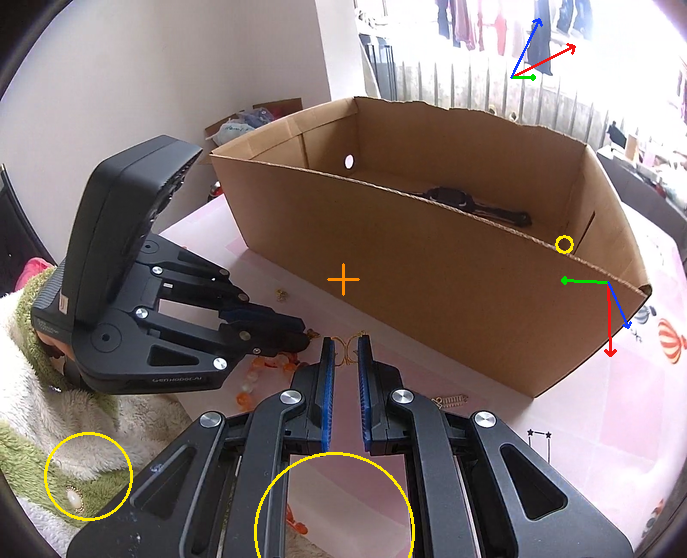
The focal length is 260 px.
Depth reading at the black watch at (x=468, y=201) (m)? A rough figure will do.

0.25 metres

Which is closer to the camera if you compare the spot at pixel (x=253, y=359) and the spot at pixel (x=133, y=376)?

the spot at pixel (x=133, y=376)

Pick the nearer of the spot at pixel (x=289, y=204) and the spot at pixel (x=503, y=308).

the spot at pixel (x=503, y=308)

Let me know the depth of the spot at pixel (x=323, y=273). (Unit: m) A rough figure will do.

0.19 metres

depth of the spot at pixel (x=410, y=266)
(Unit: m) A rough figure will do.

0.13 metres

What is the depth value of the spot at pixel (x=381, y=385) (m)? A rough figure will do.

0.09 metres

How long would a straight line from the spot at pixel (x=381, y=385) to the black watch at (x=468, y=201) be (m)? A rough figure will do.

0.24 metres

